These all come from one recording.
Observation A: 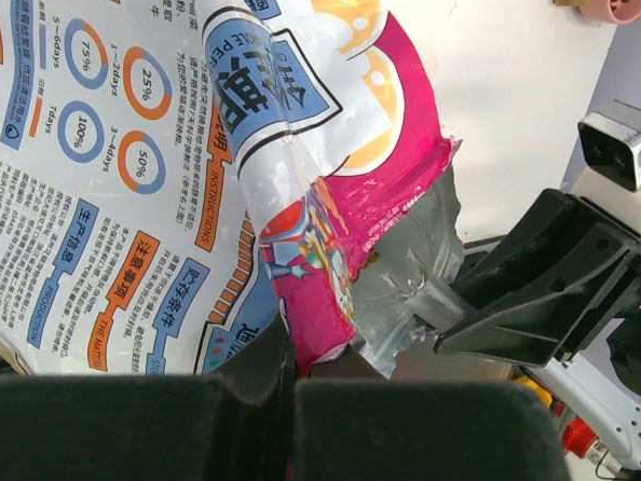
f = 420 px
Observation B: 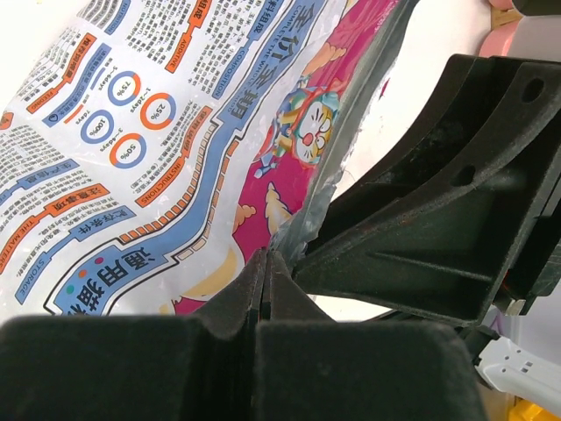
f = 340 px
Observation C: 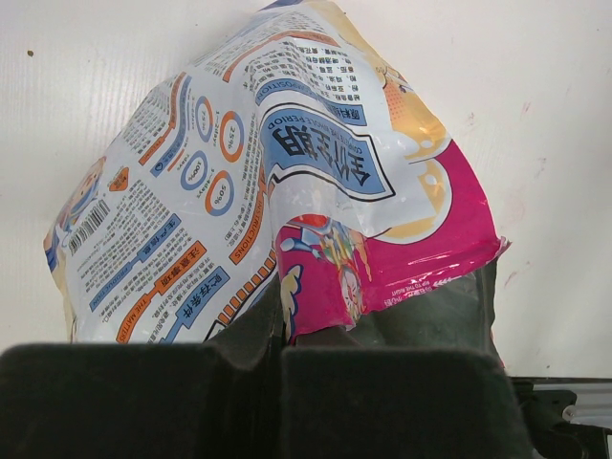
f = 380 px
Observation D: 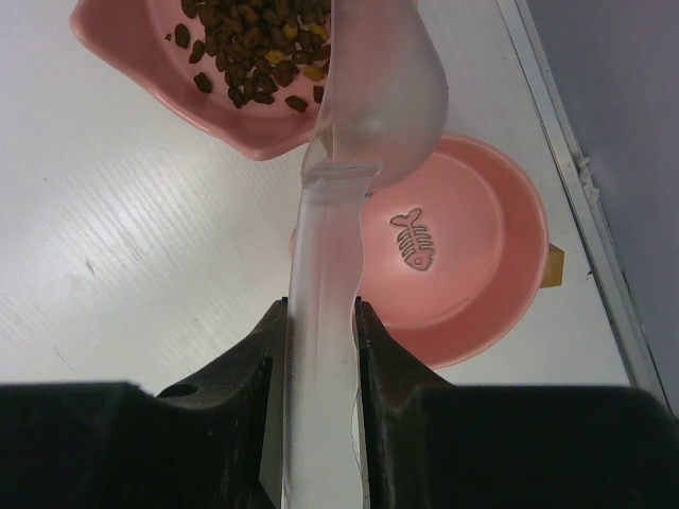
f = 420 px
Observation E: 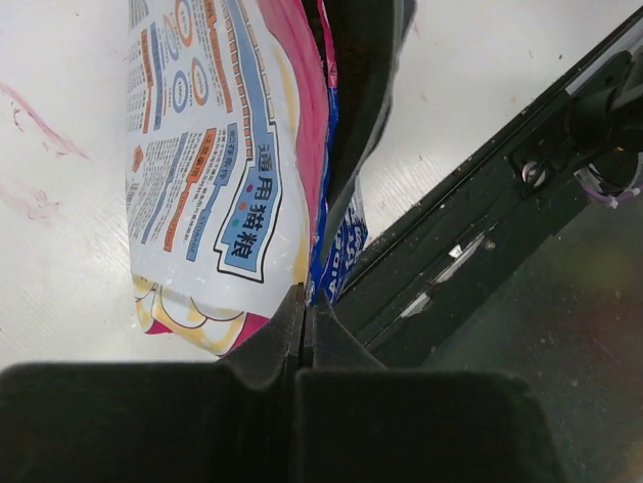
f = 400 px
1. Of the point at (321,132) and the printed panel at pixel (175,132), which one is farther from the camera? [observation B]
Between the printed panel at pixel (175,132) and the point at (321,132), the greater distance from the camera belongs to the printed panel at pixel (175,132).
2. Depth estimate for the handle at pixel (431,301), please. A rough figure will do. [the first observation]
The handle at pixel (431,301) appears at a camera distance of 26 cm.
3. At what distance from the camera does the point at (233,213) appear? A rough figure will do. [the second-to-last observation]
Measured from the camera, the point at (233,213) is 24 cm away.
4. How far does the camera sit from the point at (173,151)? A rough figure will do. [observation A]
Judging by eye, the point at (173,151) is 17 cm from the camera.
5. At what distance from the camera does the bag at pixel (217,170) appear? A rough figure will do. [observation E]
The picture puts the bag at pixel (217,170) at a depth of 22 cm.
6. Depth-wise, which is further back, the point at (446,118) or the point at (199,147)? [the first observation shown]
From the camera's viewpoint, the farther of the point at (446,118) and the point at (199,147) is the point at (446,118).
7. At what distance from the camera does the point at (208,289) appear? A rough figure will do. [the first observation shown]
The range from the camera to the point at (208,289) is 17 cm.
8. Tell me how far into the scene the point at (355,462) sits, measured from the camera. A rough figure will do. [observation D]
From the lens, the point at (355,462) is about 11 cm away.
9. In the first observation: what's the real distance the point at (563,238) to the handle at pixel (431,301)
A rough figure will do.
As the crow flies, the point at (563,238) to the handle at pixel (431,301) is 10 cm.
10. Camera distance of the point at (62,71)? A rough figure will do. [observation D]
Seen from the camera, the point at (62,71) lies at a depth of 21 cm.
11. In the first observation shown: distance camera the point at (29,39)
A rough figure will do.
The estimated depth of the point at (29,39) from the camera is 18 cm.
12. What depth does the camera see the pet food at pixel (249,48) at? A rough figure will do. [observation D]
In camera coordinates, the pet food at pixel (249,48) has a depth of 19 cm.
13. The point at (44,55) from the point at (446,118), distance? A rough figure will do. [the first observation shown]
The point at (44,55) and the point at (446,118) sit about 45 cm from each other.
